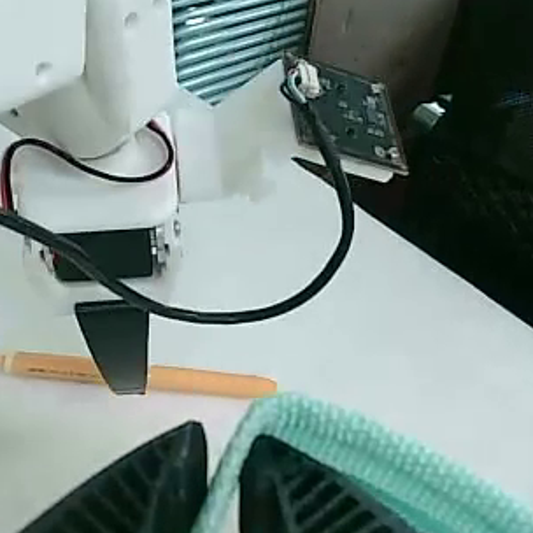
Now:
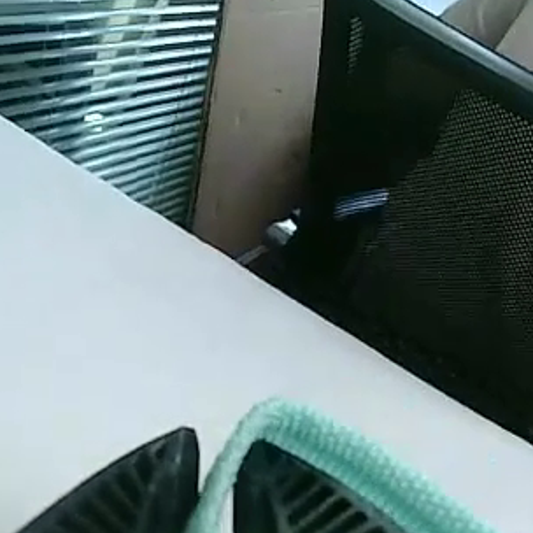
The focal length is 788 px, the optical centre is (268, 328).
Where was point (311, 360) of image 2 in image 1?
[406, 299]
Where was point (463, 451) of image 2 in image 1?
out of view
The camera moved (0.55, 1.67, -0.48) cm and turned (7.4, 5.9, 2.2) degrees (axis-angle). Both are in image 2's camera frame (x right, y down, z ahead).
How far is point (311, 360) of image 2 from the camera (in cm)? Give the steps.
Match in image 1: (406, 299)
Lens distortion: small
With the camera's turn undone = (406, 299) rotated by (-7.4, -5.9, -2.2) degrees = (325, 397)
Shift in y = 397 − 360 = 37 px
Pixels from centre = 397 − 328 = 69 px
Depth = (focal length × move down − pixels from centre × move ahead) / shift = (788 × 1.67 − 69 × (-0.48)) / 37 = (1315.96 − (-33.12)) / 37 = 1349.08 / 37 = 36.5 cm
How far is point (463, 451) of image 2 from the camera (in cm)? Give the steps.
Match in image 1: out of view, so can't triangulate
Estimated depth ≈ 35.3 cm
